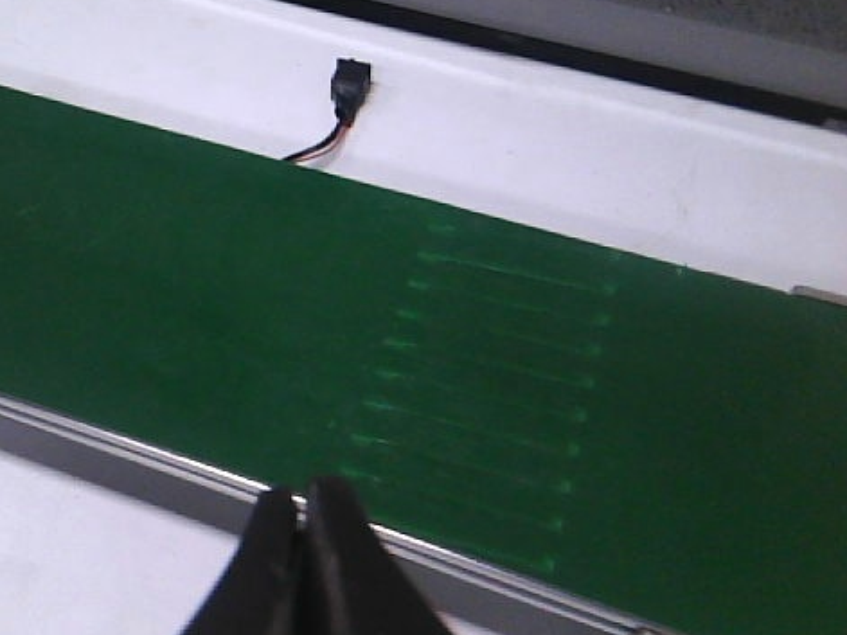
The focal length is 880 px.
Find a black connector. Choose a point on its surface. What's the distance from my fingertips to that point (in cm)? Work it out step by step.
Where the fingertips would meet: at (319, 555), depth ≈ 11.7 cm
Black connector: at (351, 76), depth ≈ 50.1 cm
Forward = object depth - fingertip depth = 50.1 - 11.7 = 38.4 cm
Right of the fingertips ≈ 2.8 cm
Down from the fingertips ≈ -16.5 cm
Total distance = √(forward² + right² + down²) = √(38.4² + 2.8² + (-16.5)²) = 41.9 cm
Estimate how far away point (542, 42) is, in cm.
51.9
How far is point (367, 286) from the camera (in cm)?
36.3
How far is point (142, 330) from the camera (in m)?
0.36
